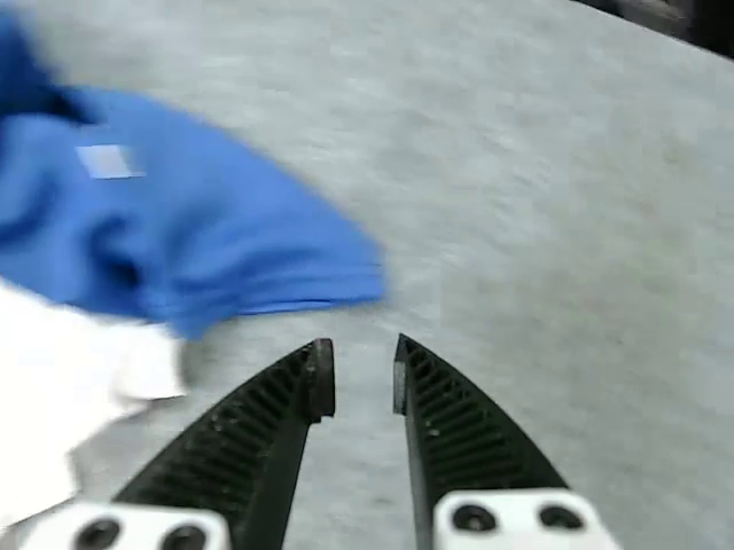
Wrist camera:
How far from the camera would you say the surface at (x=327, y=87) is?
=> 27.7 centimeters
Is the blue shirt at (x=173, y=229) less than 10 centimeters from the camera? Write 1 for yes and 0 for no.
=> 0
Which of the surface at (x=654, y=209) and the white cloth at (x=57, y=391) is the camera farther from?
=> the surface at (x=654, y=209)
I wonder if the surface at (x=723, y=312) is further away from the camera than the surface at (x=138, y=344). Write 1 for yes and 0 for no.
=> 1
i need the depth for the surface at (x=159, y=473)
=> 8.5 centimeters
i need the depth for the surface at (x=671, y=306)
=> 26.6 centimeters
